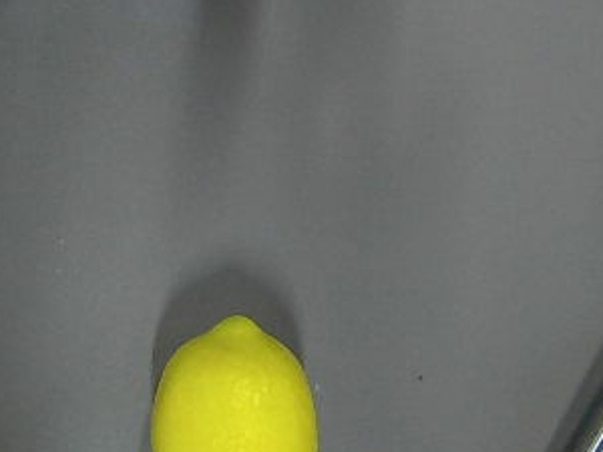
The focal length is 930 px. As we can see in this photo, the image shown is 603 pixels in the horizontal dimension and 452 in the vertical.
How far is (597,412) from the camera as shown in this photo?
0.417 metres

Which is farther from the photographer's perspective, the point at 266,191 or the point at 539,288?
the point at 539,288

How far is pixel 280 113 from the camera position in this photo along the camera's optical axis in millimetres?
397

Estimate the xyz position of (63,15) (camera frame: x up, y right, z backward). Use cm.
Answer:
(8.8, -9.9, -37.6)

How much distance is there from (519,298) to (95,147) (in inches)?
7.72

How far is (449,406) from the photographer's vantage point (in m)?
0.418

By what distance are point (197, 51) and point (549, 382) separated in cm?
21.2

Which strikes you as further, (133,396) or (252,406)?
(133,396)

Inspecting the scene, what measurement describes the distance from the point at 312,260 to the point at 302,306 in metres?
0.020

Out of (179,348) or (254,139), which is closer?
(179,348)

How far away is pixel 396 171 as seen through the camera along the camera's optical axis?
16.07 inches

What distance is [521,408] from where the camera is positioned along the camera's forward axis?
1.393 feet

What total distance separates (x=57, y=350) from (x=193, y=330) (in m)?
0.058

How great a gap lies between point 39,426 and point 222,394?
9.2cm

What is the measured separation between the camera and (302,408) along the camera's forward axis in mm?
354

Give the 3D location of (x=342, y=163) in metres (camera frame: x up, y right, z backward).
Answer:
(0.027, 0.017, -0.403)

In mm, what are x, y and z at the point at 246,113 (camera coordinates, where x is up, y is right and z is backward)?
(48, -23, -394)

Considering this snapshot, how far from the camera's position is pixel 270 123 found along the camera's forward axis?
0.396m

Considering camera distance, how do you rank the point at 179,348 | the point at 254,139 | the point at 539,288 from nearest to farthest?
the point at 179,348 → the point at 254,139 → the point at 539,288

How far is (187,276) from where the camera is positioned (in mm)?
391

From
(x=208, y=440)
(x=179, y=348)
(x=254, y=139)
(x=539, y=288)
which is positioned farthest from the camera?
(x=539, y=288)

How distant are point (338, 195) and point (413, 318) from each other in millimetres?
63

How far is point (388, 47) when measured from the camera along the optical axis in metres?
0.405
